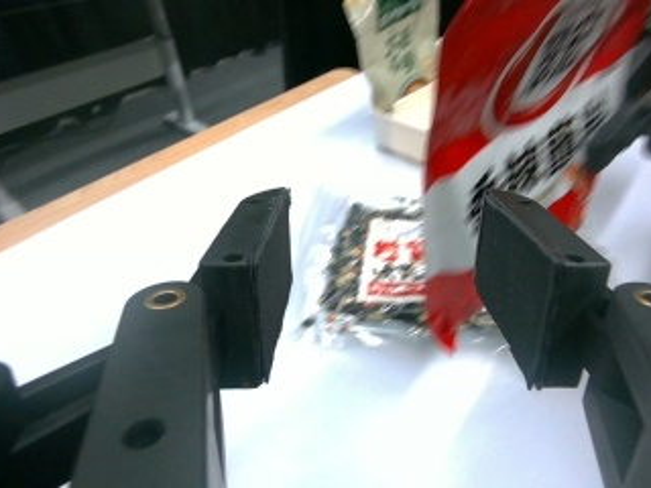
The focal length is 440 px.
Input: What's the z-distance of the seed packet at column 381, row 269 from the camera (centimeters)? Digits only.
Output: 35.3
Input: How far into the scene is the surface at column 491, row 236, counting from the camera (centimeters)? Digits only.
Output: 10.0
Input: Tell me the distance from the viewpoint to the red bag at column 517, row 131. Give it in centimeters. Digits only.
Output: 20.0
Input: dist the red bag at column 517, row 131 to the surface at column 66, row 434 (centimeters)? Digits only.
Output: 20.1
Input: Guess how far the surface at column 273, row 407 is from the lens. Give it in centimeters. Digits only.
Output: 28.9
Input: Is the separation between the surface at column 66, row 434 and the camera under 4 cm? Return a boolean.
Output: False
